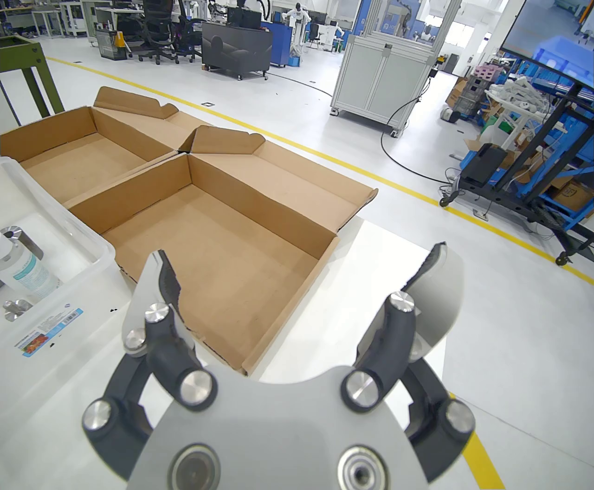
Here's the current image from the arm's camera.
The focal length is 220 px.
From the lens, the spot at (379, 150) is about 2.2 metres away.
The depth at the spot at (333, 351) is 0.3 metres.
By my estimate, the spot at (512, 99) is 1.6 metres from the camera.
